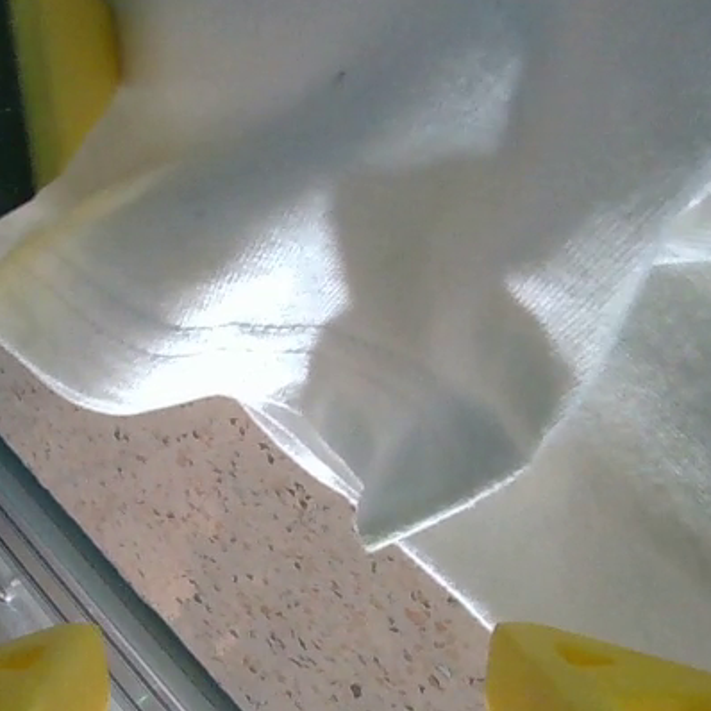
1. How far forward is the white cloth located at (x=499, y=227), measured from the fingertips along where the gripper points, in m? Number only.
0.036
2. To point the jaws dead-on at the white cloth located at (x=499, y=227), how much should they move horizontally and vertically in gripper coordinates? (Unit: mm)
30 to the right; 49 up
